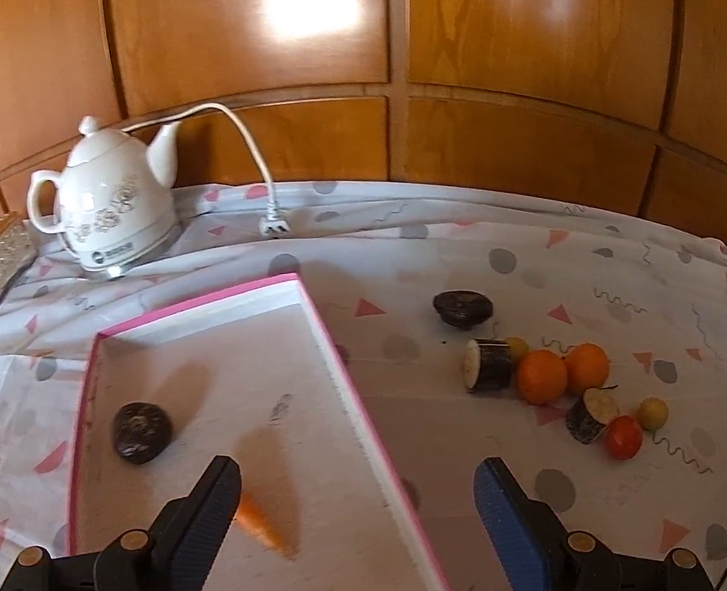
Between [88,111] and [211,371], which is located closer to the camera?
[211,371]

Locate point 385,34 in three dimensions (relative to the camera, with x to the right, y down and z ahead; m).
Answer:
(0.027, -0.319, 0.394)

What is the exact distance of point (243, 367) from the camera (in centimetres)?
27.8

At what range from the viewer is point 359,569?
0.530ft

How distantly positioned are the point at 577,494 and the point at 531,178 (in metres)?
0.420

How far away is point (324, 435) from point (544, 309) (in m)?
0.242

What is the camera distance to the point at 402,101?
454 mm

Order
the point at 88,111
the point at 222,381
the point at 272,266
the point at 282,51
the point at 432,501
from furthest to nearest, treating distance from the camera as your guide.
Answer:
1. the point at 88,111
2. the point at 282,51
3. the point at 272,266
4. the point at 222,381
5. the point at 432,501

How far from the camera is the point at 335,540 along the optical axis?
0.175 meters

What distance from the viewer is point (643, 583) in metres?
0.048

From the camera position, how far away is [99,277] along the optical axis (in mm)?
410

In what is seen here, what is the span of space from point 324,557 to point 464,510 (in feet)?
0.275

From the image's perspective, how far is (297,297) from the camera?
0.330m

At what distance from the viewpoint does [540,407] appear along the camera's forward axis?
0.253 meters

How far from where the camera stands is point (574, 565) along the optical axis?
5.6 cm

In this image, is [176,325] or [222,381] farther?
[176,325]

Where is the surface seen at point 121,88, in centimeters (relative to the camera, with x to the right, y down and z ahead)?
(-34.5, -32.2, 43.1)

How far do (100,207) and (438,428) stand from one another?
16.33 inches

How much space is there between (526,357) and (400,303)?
12.6 centimetres

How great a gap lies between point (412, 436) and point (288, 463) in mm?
80

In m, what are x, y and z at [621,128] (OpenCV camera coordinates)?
(0.353, -0.249, 0.420)

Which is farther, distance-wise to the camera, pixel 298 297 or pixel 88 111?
pixel 88 111

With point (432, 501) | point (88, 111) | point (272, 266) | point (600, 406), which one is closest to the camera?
point (432, 501)
